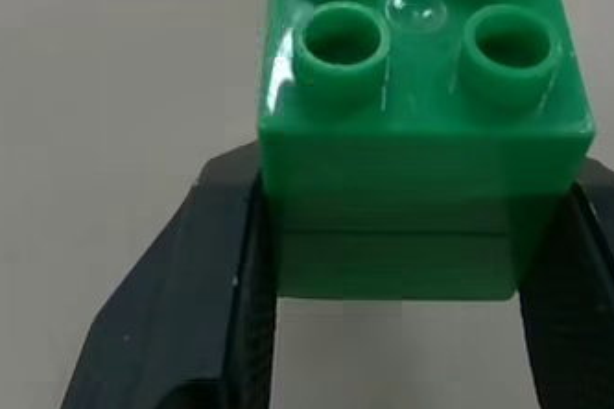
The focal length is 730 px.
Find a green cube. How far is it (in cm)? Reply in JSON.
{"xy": [426, 120], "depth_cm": 7.3}
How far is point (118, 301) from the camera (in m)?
0.065
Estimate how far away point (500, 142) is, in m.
0.072
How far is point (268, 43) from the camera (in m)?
0.080
